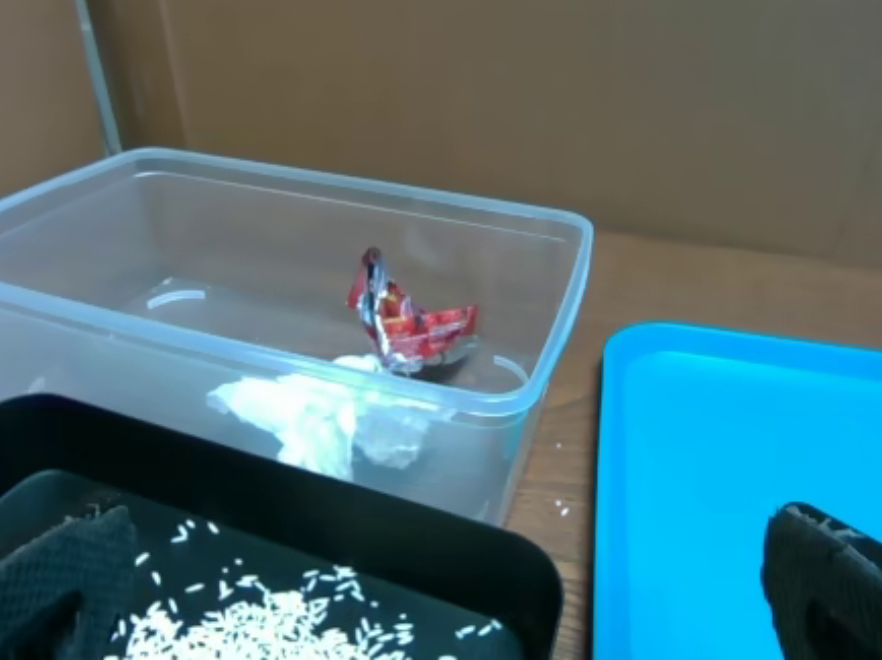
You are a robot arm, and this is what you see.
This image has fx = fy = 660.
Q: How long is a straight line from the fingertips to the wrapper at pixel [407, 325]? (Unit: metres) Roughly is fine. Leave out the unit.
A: 0.24
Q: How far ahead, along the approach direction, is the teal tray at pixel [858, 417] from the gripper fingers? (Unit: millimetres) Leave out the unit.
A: 245
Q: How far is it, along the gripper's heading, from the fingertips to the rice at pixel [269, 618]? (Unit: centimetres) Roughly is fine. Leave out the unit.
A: 11
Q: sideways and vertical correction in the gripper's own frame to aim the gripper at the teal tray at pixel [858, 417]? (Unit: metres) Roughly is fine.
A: right 0.24, down 0.16
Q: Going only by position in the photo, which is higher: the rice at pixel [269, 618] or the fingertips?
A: the fingertips
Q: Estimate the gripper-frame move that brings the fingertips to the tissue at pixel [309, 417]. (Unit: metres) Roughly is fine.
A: left 0.06, down 0.09, forward 0.15
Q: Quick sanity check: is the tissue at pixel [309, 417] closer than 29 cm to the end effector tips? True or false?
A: true
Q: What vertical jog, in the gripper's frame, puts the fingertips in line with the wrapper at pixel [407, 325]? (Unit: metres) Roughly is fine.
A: down 0.09
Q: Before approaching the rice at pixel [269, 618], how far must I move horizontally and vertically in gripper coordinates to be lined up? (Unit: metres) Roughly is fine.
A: left 0.07, down 0.16
